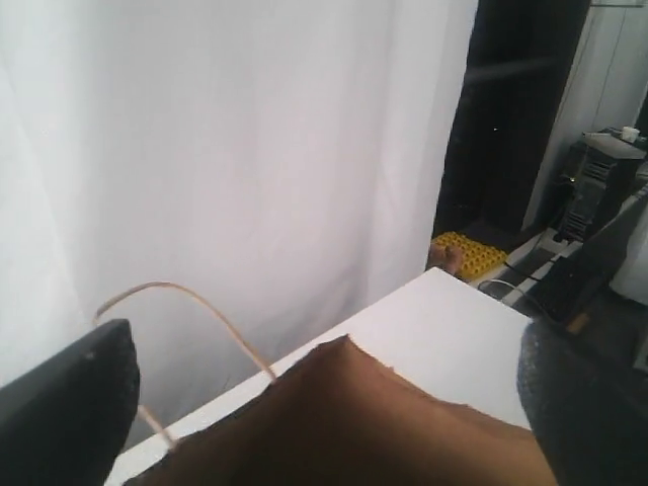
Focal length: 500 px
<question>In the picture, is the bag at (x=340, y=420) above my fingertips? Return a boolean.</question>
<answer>False.</answer>
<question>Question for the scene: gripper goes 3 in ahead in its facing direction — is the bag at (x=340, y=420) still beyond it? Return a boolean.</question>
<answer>True</answer>
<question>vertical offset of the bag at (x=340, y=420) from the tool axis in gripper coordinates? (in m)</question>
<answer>Down 0.174 m.</answer>
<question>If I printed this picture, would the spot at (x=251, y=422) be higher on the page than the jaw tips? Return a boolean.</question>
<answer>False.</answer>
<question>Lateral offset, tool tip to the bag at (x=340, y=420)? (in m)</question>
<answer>Right 0.010 m.</answer>
